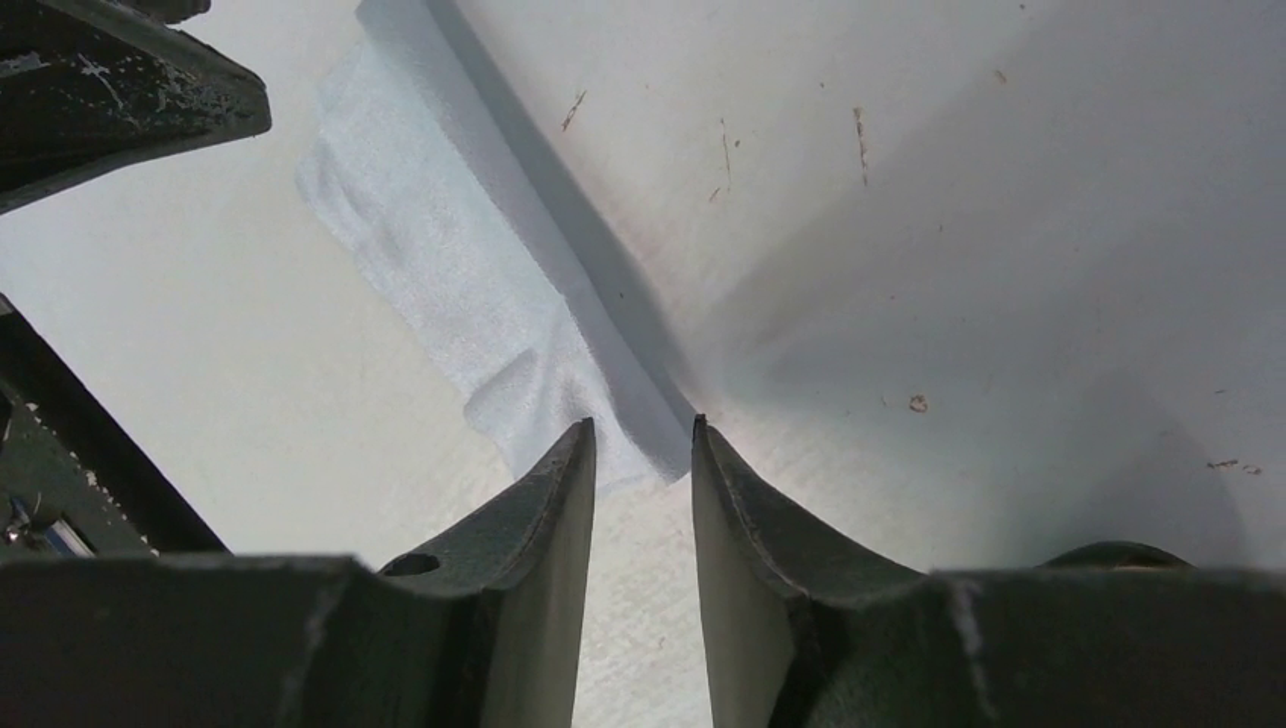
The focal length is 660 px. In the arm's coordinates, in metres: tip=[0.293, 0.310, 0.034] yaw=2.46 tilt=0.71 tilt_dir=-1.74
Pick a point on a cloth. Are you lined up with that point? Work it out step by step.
Cloth: pixel (457, 290)
Where the gripper would land, going straight down: (674, 407)
Offset right in the picture ≈ -0.066 m
Offset up in the picture ≈ 0.025 m
Picture right, in the arm's axes = (cos(yaw), sin(yaw)) = (cos(2.46), sin(2.46)) = (-0.777, 0.630)
Picture up, in the arm's axes = (-sin(yaw), cos(yaw)) = (-0.630, -0.777)
Move = offset right × picture right + offset up × picture up = -0.066 × (-0.777, 0.630) + 0.025 × (-0.630, -0.777) = (0.036, -0.061) m
New position = tip + move = (0.293, 0.310) + (0.036, -0.061) = (0.329, 0.249) m
Length of the move = √(0.036² + (-0.061)²) = 0.071 m
Lined up (within 0.02 m)? 0.071 ≥ 0.02, so no
